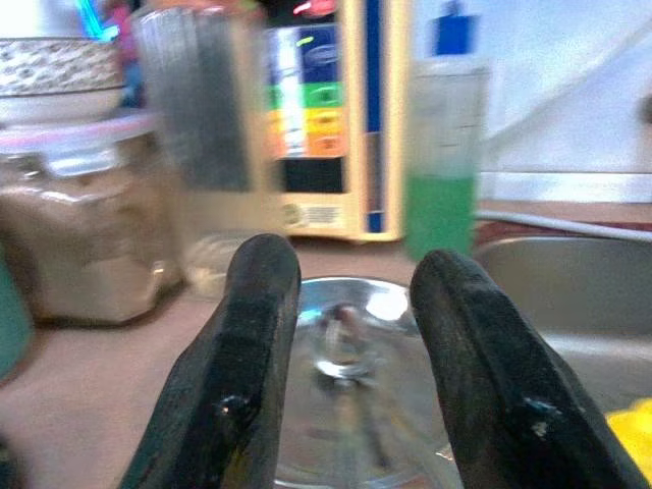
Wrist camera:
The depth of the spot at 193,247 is 313 millimetres.
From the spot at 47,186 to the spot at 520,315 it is 273 millimetres.
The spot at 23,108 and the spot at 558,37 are 482 millimetres apart.
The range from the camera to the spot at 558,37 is 426 millimetres.
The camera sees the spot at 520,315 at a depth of 71 millimetres.
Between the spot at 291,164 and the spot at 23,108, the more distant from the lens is the spot at 291,164.
